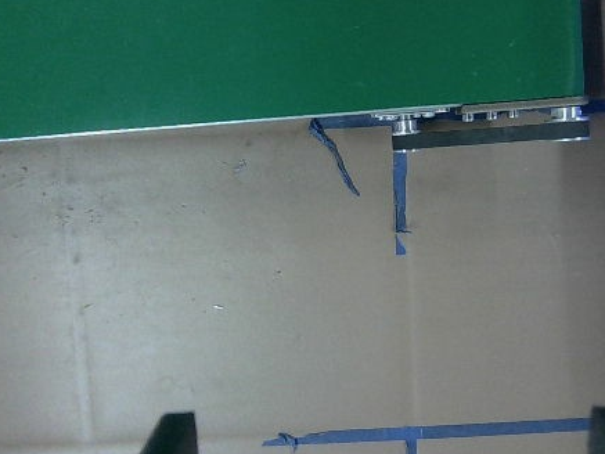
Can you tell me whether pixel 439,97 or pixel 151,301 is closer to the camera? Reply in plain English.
It looks like pixel 439,97 is nearer.
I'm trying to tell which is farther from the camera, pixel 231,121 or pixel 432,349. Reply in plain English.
Pixel 432,349 lies farther out.
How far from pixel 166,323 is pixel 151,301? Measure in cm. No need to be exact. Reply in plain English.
They're about 2 centimetres apart.
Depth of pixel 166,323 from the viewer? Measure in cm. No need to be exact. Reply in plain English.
Around 50 centimetres.
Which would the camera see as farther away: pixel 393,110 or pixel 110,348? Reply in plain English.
My answer is pixel 110,348.
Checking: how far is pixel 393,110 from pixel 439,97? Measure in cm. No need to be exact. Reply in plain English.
approx 3 centimetres
